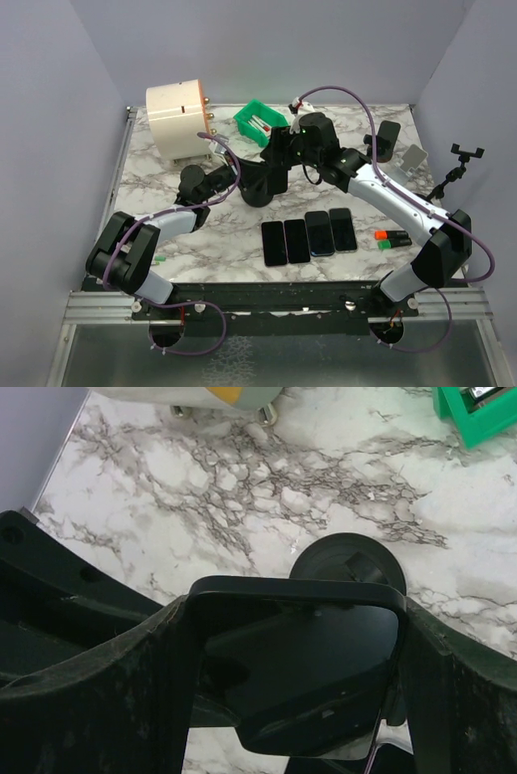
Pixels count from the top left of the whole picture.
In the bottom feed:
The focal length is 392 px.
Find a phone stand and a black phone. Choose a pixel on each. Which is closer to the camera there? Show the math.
Phone stand: pixel (347, 564), depth ≈ 37.5 cm
Black phone: pixel (296, 676), depth ≈ 14.1 cm
Comparison: 14.1 < 37.5
Answer: black phone
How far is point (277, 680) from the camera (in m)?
0.14
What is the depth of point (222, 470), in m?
0.46
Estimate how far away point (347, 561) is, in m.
0.38
